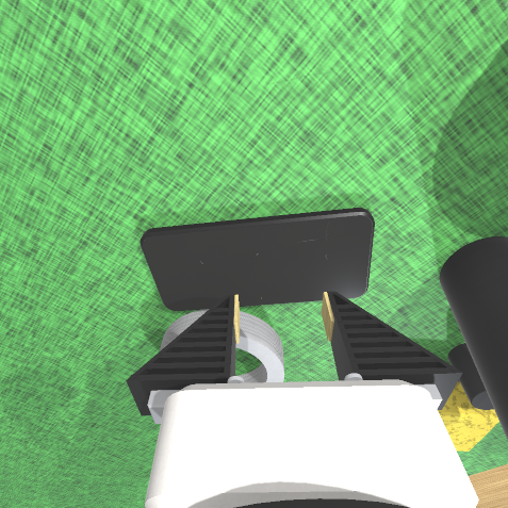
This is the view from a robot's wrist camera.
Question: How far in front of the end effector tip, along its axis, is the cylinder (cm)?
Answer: 4.7 centimeters ahead.

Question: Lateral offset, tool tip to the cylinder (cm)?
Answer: 15.4 centimeters to the right.

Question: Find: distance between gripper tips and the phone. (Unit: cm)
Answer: 7.7 centimeters, roughly.

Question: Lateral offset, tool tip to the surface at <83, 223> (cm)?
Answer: 11.9 centimeters to the left or so.

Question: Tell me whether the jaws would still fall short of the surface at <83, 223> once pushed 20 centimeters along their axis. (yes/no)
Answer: no

